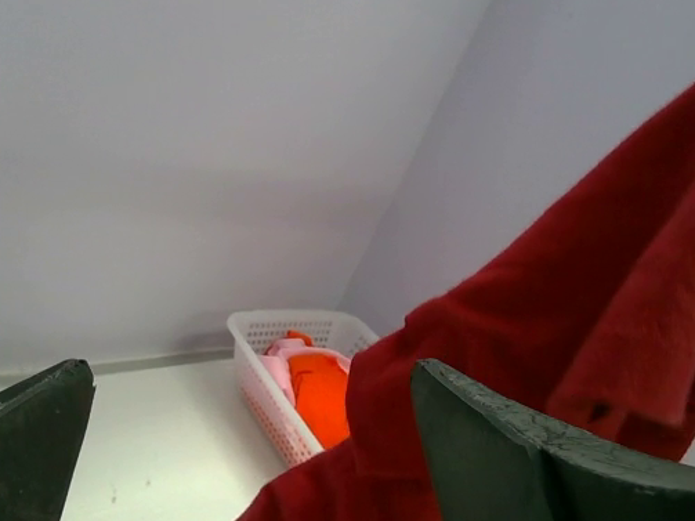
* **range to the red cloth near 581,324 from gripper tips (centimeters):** 10.2
